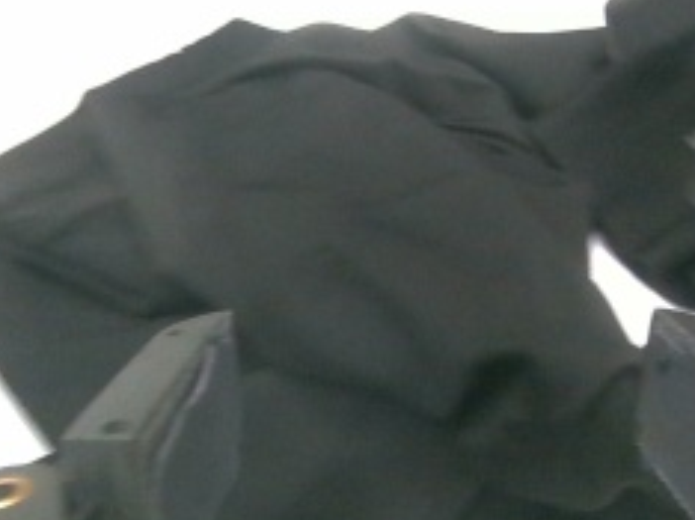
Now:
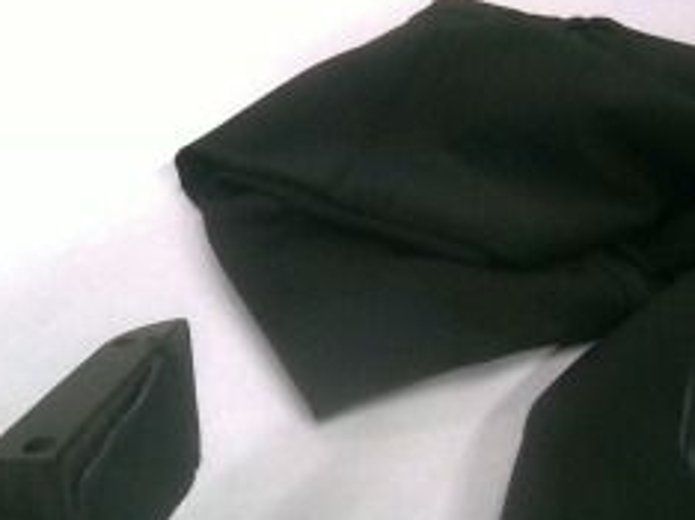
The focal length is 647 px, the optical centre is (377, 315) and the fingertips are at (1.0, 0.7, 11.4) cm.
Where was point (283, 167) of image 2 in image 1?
[54, 222]
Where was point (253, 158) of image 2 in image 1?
[19, 211]
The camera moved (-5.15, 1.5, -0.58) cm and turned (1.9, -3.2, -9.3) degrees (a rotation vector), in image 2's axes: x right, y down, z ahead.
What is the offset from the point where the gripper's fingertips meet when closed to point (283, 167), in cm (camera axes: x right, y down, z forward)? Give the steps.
Match in image 1: (54, 222)
Lens distortion: small
With the camera's turn undone = (54, 222) rotated by (-1.9, 3.2, 9.3) degrees = (116, 199)
Disparity in x = 116 - 283 = -167 px
Pixels from centre = 116 - 377 = -261 px
Depth = (focal length × move right - pixels from centre × move ahead) / disparity = (647 × (-5.15) - (-261) × (-0.58)) / (-167) = (-3332.05 - 151.38) / (-167) = -3483.43 / (-167) = 20.9 cm
Right of the camera = (x - centre x) × depth / focal length = (283 - 377) × 20.9 / 647 = -3.0 cm
Down from the camera = (y - centre y) × depth / focal length = (167 - 315) × 20.9 / 647 = -4.8 cm
Offset = (right, down, depth) - fingertips = (-3.0, -4.8, 20.9) - (1.0, 0.7, 11.4) = (-4.0, -5.5, 9.5) cm
Is that point where the fingertips would close? no
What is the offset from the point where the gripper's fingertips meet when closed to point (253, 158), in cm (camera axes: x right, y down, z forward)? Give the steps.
Match in image 1: (19, 211)
Lens distortion: small
With the camera's turn undone = (19, 211) rotated by (-1.9, 3.2, 9.3) degrees = (85, 184)
Disparity in x = 85 - 253 = -168 px
Pixels from centre = 85 - 377 = -292 px
Depth = (focal length × move right - pixels from centre × move ahead) / disparity = (647 × (-5.15) - (-292) × (-0.58)) / (-168) = (-3332.05 - 169.36) / (-168) = -3501.41 / (-168) = 20.8 cm
Right of the camera = (x - centre x) × depth / focal length = (253 - 377) × 20.8 / 647 = -4.0 cm
Down from the camera = (y - centre y) × depth / focal length = (158 - 315) × 20.8 / 647 = -5.0 cm
Offset = (right, down, depth) - fingertips = (-4.0, -5.0, 20.8) - (1.0, 0.7, 11.4) = (-5.0, -5.7, 9.4) cm
Is that point where the fingertips would close? no
